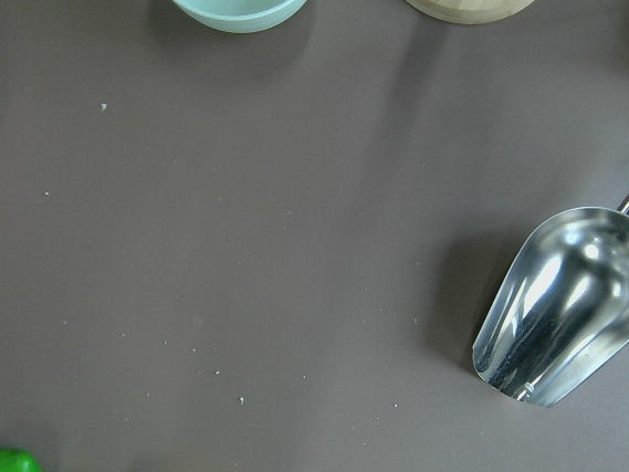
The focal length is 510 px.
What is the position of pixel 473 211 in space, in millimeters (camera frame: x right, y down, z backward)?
(123, -19, -391)

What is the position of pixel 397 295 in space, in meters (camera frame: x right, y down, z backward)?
(0.063, 0.045, -0.384)

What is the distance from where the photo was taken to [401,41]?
0.41 metres

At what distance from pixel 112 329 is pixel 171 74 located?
0.678 feet

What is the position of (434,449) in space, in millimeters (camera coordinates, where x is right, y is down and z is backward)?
(88, 155, -367)

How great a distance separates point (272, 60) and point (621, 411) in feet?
1.24

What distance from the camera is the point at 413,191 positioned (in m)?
0.40

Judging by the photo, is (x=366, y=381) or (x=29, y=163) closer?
(x=366, y=381)

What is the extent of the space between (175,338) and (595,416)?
31.5cm

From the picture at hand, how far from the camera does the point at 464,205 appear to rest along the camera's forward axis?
0.39 m

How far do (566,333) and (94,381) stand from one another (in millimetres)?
346

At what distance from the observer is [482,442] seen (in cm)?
36.7

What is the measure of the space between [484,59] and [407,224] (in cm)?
14.9

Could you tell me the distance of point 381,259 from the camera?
389 millimetres

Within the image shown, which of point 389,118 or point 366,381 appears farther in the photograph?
point 389,118

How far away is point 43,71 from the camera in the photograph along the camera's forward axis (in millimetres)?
423

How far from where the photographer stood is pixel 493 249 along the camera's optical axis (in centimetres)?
38.6

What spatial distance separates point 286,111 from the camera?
40.9 cm

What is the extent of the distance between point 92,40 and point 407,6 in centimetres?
25.9

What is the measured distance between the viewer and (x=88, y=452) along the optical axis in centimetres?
37.8
